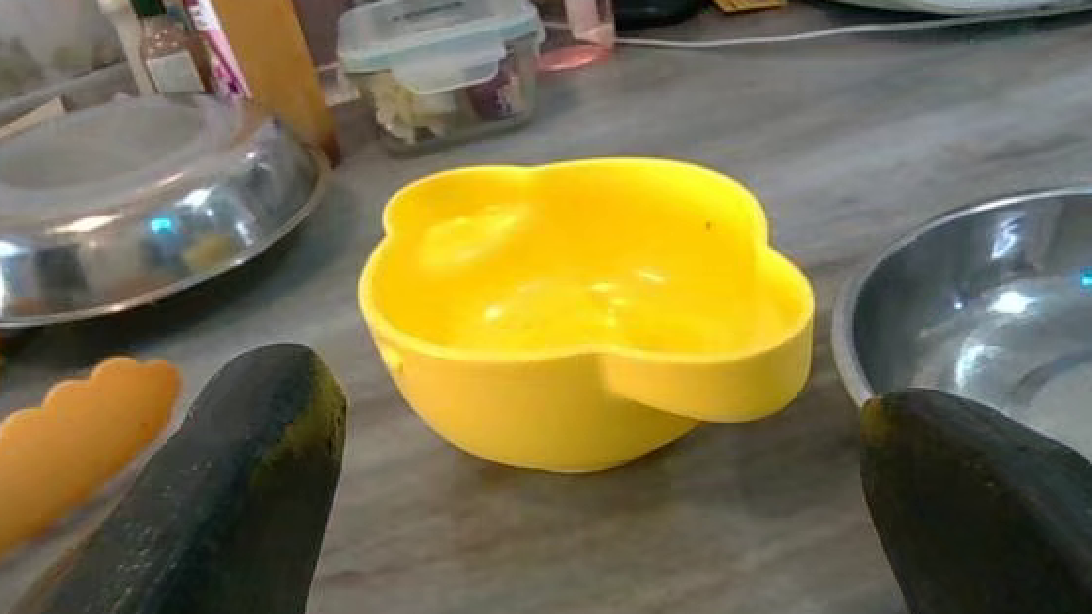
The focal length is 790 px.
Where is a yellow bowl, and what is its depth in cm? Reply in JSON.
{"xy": [585, 311], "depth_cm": 25.3}
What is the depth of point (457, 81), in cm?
41.3
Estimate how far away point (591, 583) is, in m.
0.186
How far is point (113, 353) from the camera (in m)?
0.319
